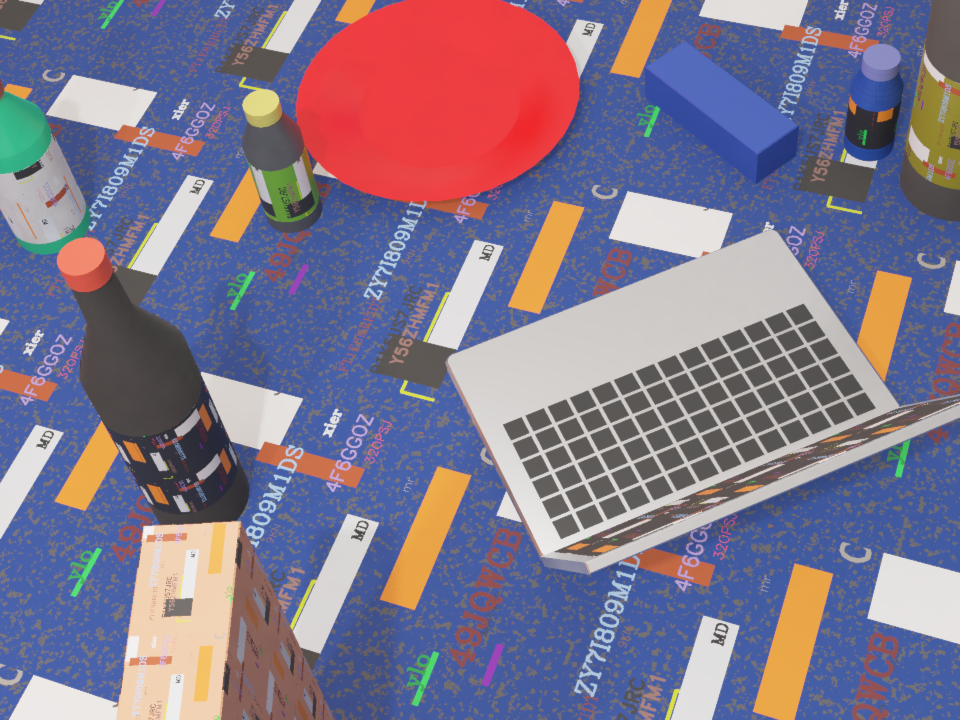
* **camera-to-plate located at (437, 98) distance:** 141.0 cm
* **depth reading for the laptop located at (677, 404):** 118.4 cm
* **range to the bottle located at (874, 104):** 126.4 cm
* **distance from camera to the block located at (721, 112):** 131.7 cm
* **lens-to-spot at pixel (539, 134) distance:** 135.8 cm
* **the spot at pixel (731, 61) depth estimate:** 140.5 cm
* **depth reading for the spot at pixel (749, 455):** 115.1 cm
